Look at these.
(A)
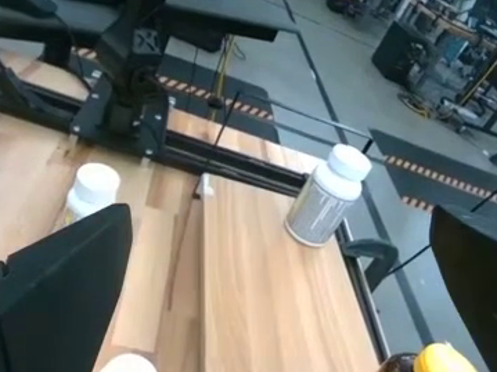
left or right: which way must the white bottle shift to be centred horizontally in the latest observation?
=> Left.
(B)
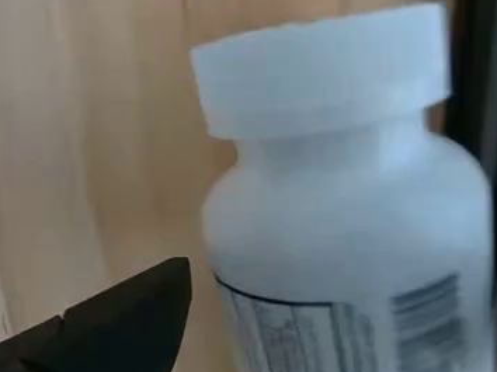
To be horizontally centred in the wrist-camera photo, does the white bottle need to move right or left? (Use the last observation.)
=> Left.
